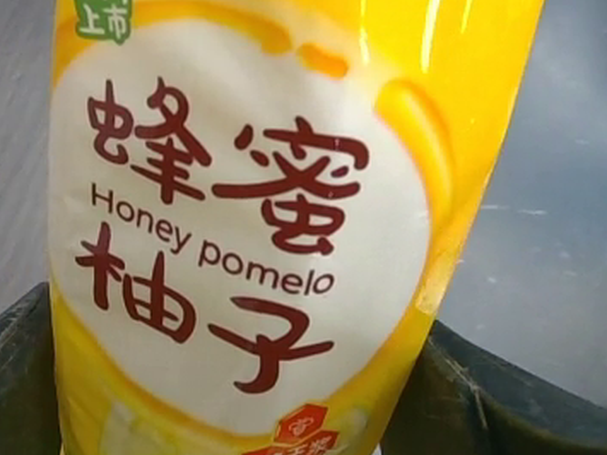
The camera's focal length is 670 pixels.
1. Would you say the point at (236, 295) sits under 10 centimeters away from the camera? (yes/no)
Yes
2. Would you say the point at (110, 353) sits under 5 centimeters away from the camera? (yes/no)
No
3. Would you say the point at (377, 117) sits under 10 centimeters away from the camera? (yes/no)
Yes
